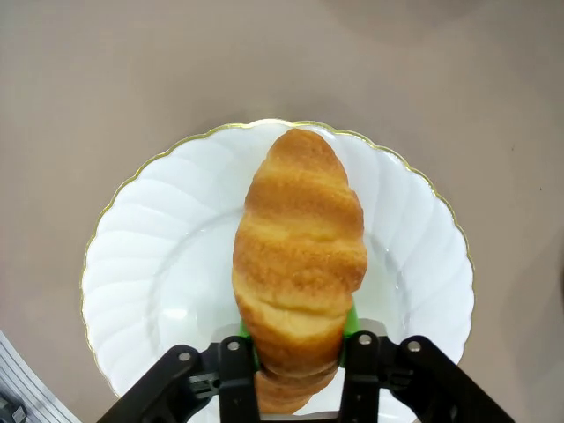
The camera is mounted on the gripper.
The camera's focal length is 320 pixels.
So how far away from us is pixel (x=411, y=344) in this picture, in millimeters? 96 mm
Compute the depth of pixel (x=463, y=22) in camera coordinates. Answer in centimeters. 13.8 cm
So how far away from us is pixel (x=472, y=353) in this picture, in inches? 6.9 in
